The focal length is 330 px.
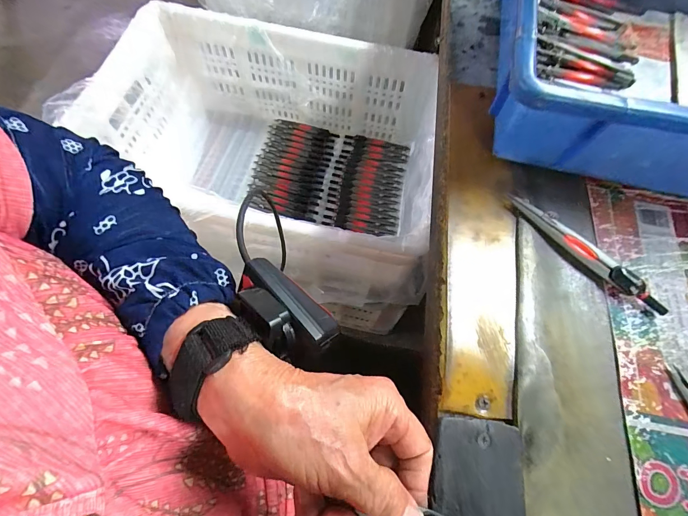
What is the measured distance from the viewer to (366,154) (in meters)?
0.658

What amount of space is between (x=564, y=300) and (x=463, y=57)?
0.835 feet

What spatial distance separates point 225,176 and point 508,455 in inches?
23.21

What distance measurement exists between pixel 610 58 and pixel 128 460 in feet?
1.595

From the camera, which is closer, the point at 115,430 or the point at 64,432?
the point at 64,432

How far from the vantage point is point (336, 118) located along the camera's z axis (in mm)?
645

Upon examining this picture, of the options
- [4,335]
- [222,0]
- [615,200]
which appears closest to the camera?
[4,335]

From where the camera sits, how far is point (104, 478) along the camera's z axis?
0.471ft

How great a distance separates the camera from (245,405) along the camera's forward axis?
0.484ft

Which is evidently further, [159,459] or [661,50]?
[661,50]

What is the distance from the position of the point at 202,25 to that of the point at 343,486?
0.649 meters

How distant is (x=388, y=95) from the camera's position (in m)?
0.580

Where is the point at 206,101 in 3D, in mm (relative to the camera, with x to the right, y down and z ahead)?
(-269, -309, 672)

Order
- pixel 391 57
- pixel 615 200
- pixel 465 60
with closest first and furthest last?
pixel 615 200
pixel 465 60
pixel 391 57

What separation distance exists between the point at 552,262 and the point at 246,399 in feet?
0.750

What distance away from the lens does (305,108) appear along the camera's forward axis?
64.3 centimetres

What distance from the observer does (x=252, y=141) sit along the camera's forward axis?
2.167 feet

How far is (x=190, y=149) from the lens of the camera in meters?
0.637

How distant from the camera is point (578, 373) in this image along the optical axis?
21.3 centimetres

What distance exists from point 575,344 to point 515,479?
98 millimetres

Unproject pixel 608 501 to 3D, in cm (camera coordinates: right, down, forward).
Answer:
(15.3, 14.1, 18.7)

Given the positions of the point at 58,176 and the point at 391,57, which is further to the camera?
the point at 391,57

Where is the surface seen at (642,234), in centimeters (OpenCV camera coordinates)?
(23.6, -1.8, 25.9)
